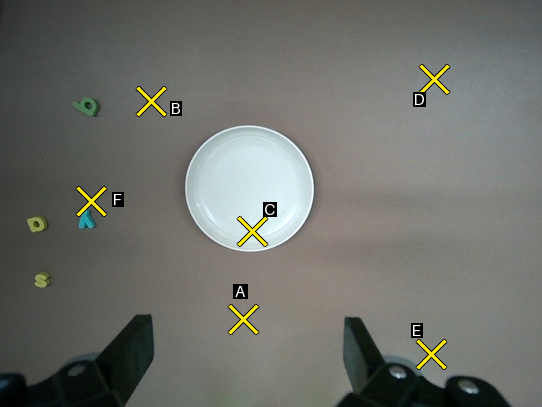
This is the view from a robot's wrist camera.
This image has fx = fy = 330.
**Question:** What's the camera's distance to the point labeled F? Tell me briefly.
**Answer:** About 53.3 cm from the camera.

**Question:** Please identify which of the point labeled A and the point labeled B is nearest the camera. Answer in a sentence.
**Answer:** The point labeled B is closer.

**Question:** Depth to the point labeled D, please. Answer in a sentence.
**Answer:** That's 49.3 cm.

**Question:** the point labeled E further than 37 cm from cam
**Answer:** yes

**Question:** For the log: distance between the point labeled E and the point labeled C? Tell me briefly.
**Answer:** Approximately 41.5 cm.

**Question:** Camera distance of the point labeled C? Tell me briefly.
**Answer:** Close to 54.2 cm.

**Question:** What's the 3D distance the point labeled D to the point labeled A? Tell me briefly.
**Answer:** Somewhere around 50.5 cm.

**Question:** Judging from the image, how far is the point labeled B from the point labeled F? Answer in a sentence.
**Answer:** That's roughly 19.2 cm.

